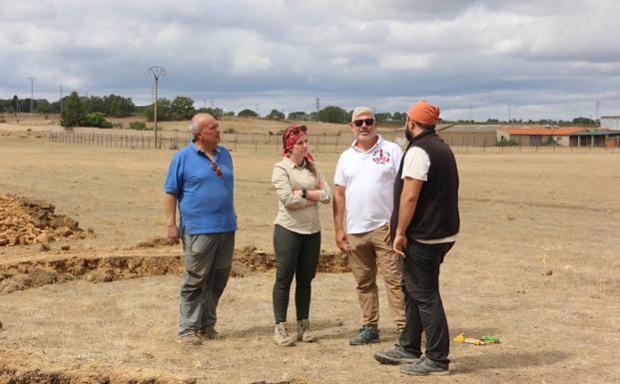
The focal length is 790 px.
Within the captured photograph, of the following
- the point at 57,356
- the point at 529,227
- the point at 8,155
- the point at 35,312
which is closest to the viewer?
the point at 57,356

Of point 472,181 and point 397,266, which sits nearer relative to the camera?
point 397,266

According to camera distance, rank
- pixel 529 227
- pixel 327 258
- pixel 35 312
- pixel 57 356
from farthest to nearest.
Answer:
pixel 529 227 > pixel 327 258 > pixel 35 312 > pixel 57 356

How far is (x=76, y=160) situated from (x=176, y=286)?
38.3 meters

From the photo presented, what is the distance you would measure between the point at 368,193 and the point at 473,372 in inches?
67.4

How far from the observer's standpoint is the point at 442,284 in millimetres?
9766

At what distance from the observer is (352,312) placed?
8.31m

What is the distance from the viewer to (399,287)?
267 inches

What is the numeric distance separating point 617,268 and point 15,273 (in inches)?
317

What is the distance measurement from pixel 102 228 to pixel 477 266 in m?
7.26

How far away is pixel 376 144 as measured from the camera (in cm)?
684

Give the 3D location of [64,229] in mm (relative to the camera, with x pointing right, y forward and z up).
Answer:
(-4126, 13273, -637)

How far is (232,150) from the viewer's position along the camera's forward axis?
73875mm

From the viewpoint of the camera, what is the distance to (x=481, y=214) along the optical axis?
18.9m

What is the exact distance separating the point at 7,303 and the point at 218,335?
2663mm

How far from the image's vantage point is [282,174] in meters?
6.86

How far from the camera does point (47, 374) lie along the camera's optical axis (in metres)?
5.70

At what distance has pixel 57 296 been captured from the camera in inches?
350

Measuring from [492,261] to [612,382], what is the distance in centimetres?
579

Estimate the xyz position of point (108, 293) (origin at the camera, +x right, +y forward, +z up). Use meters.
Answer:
(-2.32, 9.09, -1.17)

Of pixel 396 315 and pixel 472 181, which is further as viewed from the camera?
pixel 472 181

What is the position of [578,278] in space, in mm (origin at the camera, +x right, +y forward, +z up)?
(3455, 10164, -1117)

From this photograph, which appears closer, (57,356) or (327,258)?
(57,356)
